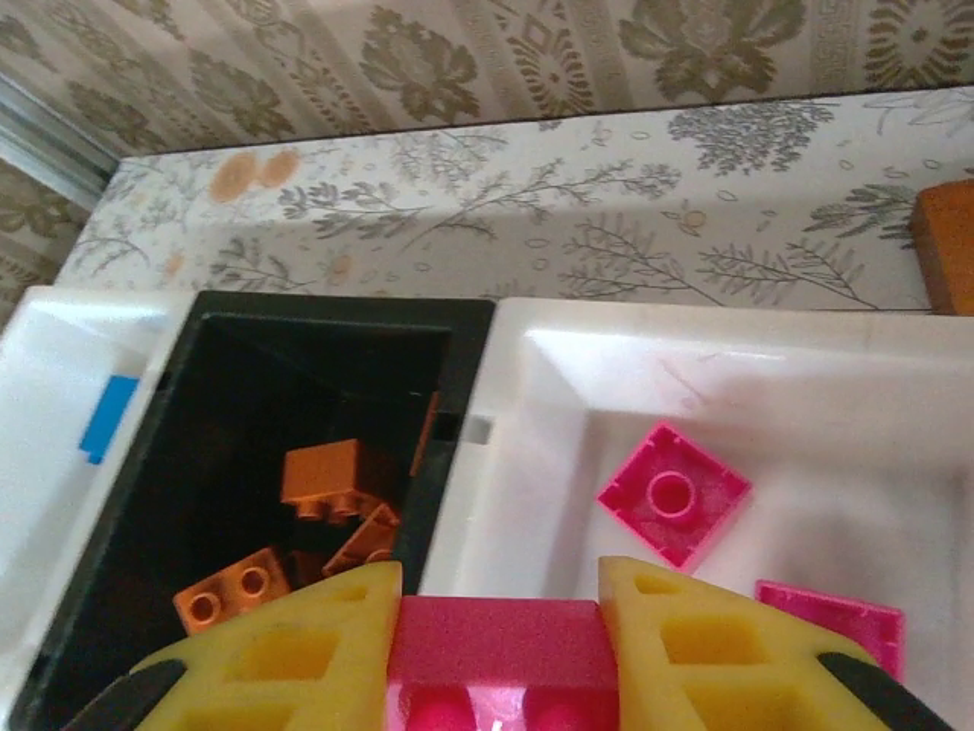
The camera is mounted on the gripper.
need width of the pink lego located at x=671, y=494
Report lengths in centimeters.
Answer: I'd estimate 3.1 centimeters.
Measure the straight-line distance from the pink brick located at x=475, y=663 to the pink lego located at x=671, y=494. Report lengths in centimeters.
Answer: Straight line: 11.1 centimeters.
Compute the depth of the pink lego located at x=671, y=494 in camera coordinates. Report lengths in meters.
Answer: The pink lego located at x=671, y=494 sits about 0.170 meters away.
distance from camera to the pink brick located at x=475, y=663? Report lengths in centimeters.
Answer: Roughly 7.3 centimeters from the viewpoint.
